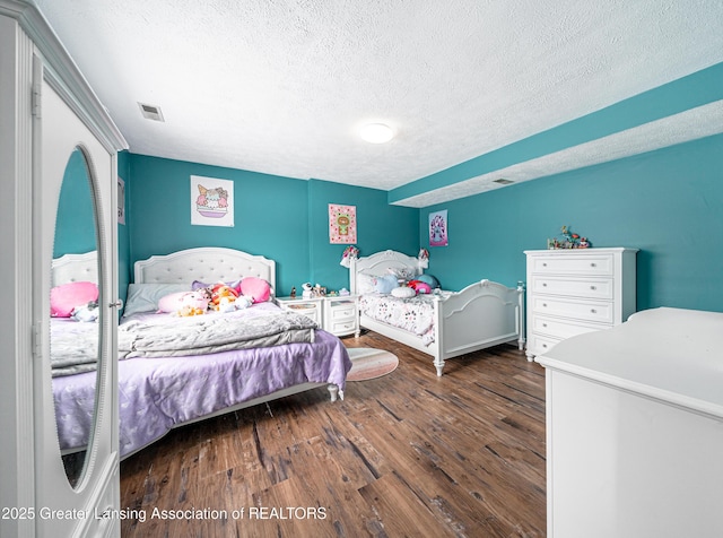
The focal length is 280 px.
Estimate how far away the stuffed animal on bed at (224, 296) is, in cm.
305.9
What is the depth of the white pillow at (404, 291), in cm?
384.8
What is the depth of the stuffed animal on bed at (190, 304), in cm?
285.2
